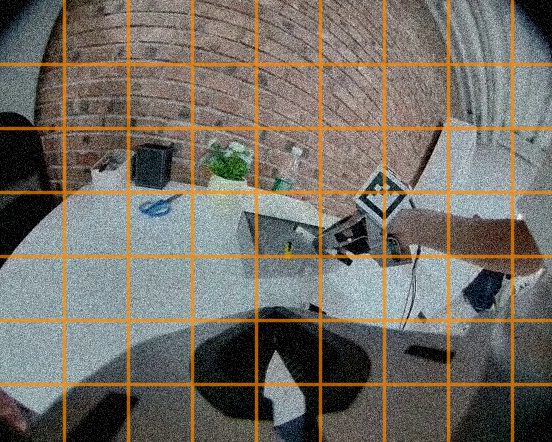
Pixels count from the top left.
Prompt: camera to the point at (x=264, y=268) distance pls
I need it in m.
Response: 0.232 meters.

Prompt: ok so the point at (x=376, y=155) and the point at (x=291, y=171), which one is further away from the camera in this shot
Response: The point at (x=376, y=155).

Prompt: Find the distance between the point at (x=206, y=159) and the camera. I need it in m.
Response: 0.376 meters.

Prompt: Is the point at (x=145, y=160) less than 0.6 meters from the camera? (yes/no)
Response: Yes.

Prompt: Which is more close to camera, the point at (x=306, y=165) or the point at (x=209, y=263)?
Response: The point at (x=209, y=263).

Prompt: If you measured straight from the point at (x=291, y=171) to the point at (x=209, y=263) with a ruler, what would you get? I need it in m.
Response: 0.378 meters.

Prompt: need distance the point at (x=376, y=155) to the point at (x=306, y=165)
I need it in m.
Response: 0.463 meters.

